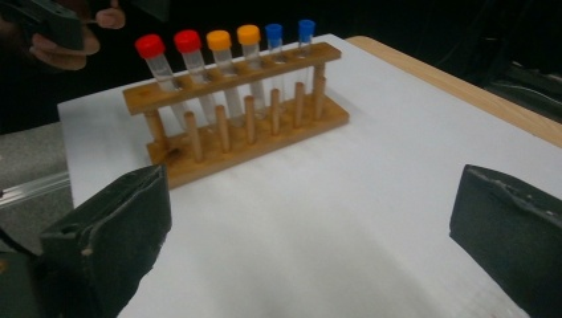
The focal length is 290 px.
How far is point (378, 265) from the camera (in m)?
0.237
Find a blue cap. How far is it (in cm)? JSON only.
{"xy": [306, 24], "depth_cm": 30.5}
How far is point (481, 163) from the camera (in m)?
0.324
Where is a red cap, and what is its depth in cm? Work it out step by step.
Pixel: (149, 44)
Endpoints: (138, 51), (160, 40)
Apparent size = sqrt((160 - 138)**2 + (51 - 40)**2) = 25 px
True size ~ 2.1 cm
Distance from the camera = focal length * true size / apparent size = 290 * 2.1 / 25 = 24.4 cm
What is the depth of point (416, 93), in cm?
43.3
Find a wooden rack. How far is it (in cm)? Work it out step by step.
Pixel: (203, 150)
Endpoints: (153, 137), (324, 94)
Apparent size = sqrt((324 - 153)**2 + (137 - 94)**2) = 176 px
True size ~ 19.3 cm
Distance from the camera = focal length * true size / apparent size = 290 * 19.3 / 176 = 31.8 cm
